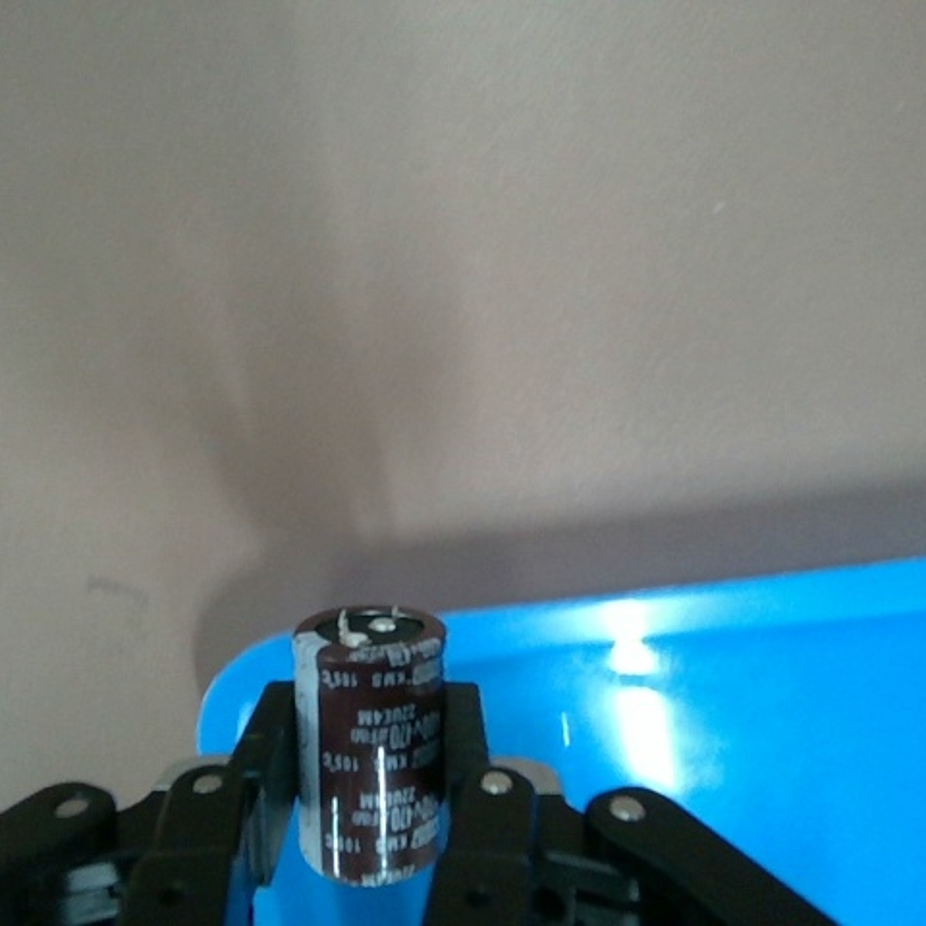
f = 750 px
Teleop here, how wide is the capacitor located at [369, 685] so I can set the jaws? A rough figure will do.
3 cm
